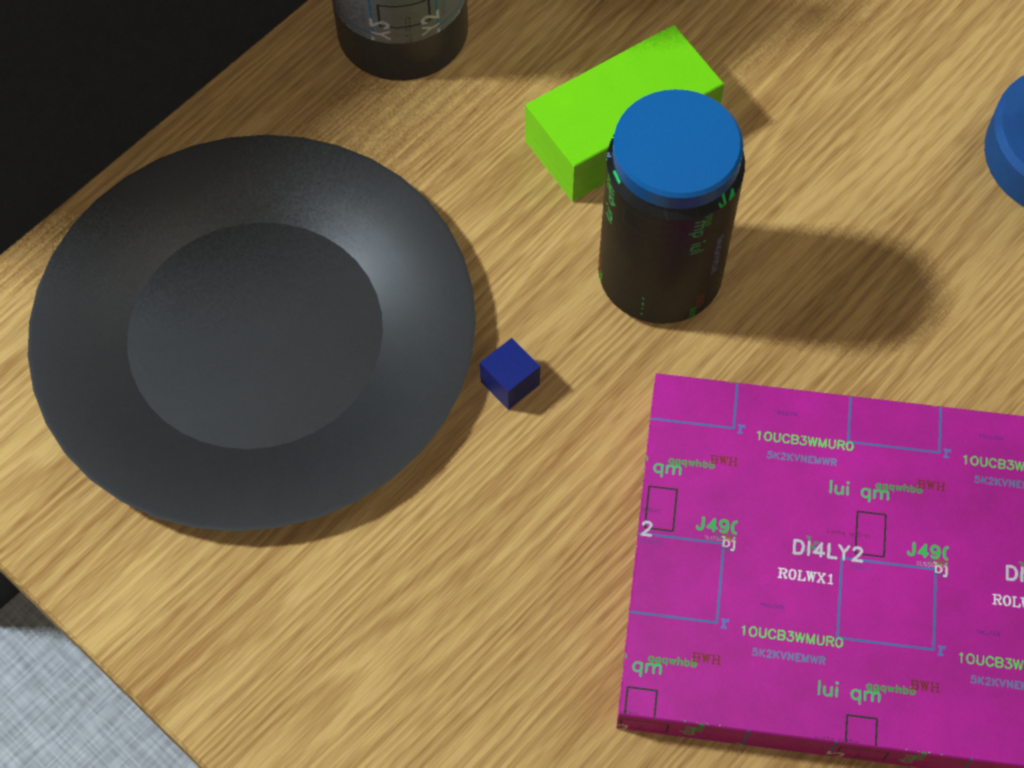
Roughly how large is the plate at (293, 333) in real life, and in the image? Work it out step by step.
True size ≈ 26.7 cm
Edge pixels: (29, 333), (474, 333)
Size in pixels = 474 - 29 = 445 px
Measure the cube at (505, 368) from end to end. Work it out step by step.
True size ≈ 3.3 cm
Edge pixels: (491, 354), (529, 392)
Size in pixels = √((529 - 491)² + (392 - 354)²) = 54 px
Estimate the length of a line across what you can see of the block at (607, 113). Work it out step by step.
True size ≈ 12.0 cm
Edge pixels: (541, 160), (697, 52)
Size in pixels = √((697 - 541)² + (160 - 52)²) = 190 px
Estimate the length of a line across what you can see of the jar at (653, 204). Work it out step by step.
True size ≈ 7.5 cm
Edge pixels: (603, 201), (736, 211)
Size in pixels = √((736 - 603)² + (211 - 201)²) = 133 px
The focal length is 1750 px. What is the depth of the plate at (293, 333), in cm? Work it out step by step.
Depth = focal length · true size / size in pixels = 1750 · 26.7 / 445 = 105.0 cm
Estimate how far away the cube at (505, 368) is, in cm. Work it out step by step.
Depth = focal length · true size / size in pixels = 1750 · 3.3 / 54 = 106.9 cm
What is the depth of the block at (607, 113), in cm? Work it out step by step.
Depth = focal length · true size / size in pixels = 1750 · 12.0 / 190 = 110.5 cm
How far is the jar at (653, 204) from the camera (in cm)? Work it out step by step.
Depth = focal length · true size / size in pixels = 1750 · 7.5 / 133 = 98.7 cm
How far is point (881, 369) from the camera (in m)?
1.058
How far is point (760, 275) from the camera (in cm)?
108.7
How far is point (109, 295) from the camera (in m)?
1.073
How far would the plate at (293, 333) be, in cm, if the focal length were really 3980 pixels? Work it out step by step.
Depth = focal length · true size / size in pixels = 3980 · 26.7 / 445 = 238.8 cm
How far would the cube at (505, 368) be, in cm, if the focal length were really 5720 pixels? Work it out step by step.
Depth = focal length · true size / size in pixels = 5720 · 3.3 / 54 = 349.6 cm
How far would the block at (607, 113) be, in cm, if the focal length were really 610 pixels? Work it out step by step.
Depth = focal length · true size / size in pixels = 610 · 12.0 / 190 = 38.5 cm
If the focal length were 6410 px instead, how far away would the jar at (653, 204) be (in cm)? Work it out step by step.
Depth = focal length · true size / size in pixels = 6410 · 7.5 / 133 = 361.5 cm
